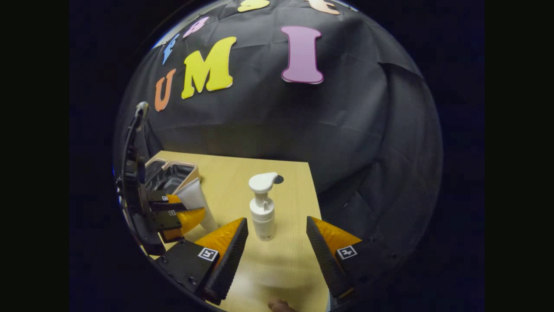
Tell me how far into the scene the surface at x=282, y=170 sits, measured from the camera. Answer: 24.4 inches
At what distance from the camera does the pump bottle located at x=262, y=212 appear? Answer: 9.5 inches
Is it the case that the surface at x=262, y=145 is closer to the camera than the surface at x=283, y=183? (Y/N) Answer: N
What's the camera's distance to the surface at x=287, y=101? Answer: 21.2 inches
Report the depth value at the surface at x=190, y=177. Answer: 17.8 inches
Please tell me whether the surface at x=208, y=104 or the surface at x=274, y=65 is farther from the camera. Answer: the surface at x=208, y=104
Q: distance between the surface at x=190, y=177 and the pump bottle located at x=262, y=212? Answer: 14.3 inches
